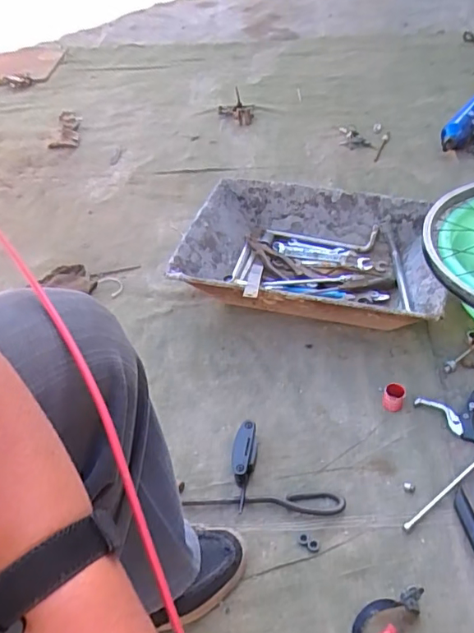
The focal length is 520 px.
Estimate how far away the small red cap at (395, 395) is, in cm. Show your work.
Edge pixels: (393, 382), (393, 412)
True size ≈ 4.7 cm
Size in pixels = 412 - 382 = 30 px
Depth = focal length × true size / size in pixels = 520 × 4.7 / 30 = 81.5 cm
